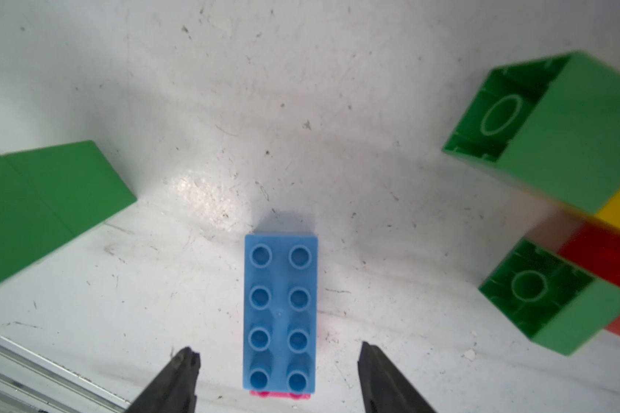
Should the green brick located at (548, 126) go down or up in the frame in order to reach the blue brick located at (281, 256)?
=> down
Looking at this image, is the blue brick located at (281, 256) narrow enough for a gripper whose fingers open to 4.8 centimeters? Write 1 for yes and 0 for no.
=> 1
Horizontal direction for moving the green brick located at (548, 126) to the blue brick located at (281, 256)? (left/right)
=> left
